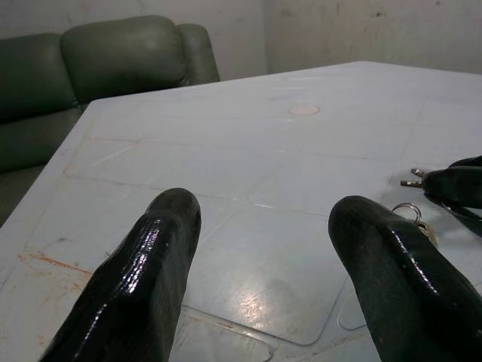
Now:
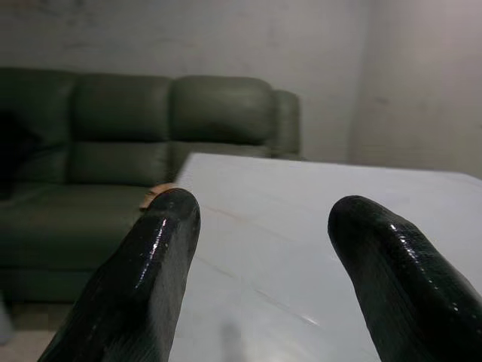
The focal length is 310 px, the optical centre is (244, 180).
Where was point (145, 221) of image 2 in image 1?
on the gripper
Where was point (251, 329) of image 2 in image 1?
hidden
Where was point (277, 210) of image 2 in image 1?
[182, 126]
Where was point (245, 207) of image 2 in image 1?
[149, 132]
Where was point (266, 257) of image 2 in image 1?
[168, 163]
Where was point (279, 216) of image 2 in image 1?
[184, 130]
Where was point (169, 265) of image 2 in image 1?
on the gripper
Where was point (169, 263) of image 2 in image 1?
on the gripper
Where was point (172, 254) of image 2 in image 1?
on the gripper
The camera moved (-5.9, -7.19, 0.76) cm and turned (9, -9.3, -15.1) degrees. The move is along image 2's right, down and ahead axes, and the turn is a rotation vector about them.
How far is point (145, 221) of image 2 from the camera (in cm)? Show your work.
In image 1: it moves with the camera, so can't triangulate
Depth ~ 7.8 cm
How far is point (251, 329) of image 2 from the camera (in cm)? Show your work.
In image 1: hidden, so can't triangulate
Depth ~ 27.1 cm
